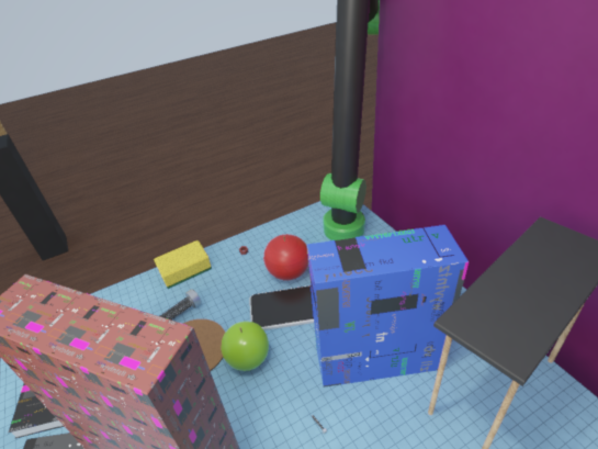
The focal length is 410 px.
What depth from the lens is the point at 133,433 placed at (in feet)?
1.225

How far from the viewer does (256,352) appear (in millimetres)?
569

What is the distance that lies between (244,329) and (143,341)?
0.869 feet

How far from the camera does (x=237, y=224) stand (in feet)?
7.381

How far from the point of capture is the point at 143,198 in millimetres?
2520

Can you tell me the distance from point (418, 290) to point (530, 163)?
0.906 feet

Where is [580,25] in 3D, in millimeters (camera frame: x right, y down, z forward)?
(315, -222, 464)

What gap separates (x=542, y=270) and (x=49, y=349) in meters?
0.473

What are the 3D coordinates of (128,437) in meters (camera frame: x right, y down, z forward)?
(-0.161, 0.201, 0.390)

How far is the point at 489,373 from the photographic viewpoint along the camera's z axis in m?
0.572

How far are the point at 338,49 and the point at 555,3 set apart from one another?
27.7cm

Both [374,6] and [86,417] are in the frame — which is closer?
[86,417]

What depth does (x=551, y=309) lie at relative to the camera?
0.406m

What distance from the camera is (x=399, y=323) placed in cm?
50.1

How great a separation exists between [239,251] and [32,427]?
0.406m

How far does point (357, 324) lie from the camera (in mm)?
492

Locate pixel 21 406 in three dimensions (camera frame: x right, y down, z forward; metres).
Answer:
(-0.381, 0.250, 0.563)

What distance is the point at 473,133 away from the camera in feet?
2.147

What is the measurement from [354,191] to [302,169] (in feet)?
6.326
